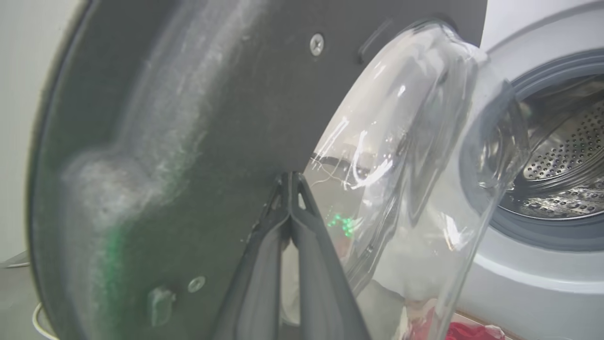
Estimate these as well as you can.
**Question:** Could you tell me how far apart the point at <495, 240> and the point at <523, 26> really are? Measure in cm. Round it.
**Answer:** 38 cm

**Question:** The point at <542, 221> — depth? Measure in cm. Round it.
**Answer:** 41 cm

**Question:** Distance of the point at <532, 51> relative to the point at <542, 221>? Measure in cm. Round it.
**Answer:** 31 cm

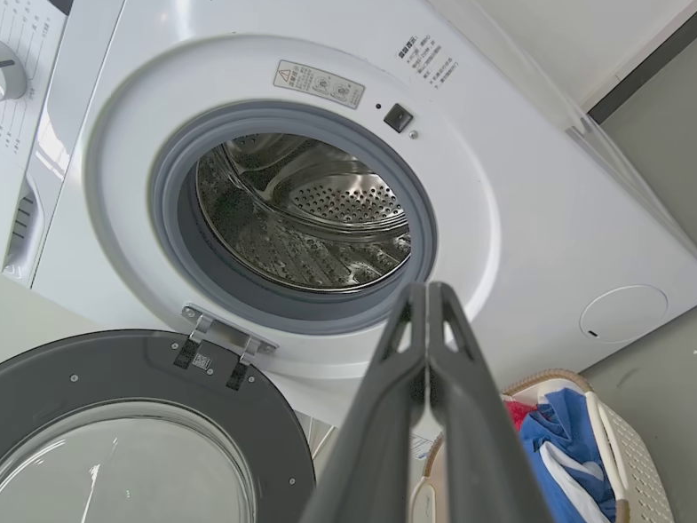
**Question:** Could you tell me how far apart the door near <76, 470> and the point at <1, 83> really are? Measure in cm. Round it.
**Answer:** 41 cm

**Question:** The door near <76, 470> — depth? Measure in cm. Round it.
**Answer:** 53 cm

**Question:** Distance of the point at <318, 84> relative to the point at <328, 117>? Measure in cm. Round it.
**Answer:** 3 cm

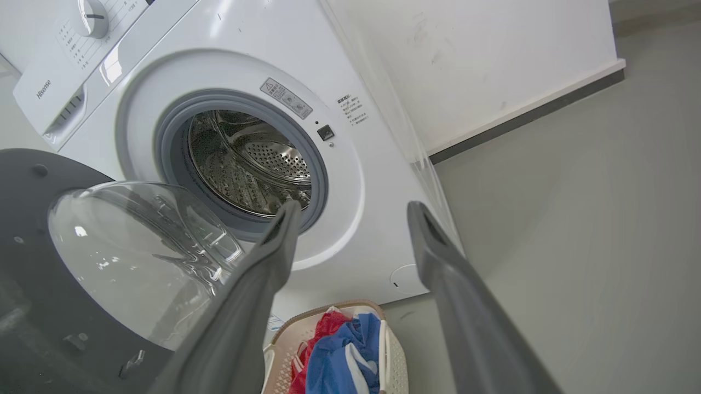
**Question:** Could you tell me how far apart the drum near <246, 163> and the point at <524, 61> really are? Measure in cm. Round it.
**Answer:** 97 cm

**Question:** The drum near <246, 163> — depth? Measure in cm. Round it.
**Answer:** 92 cm

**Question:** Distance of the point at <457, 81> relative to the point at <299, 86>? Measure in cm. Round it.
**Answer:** 71 cm

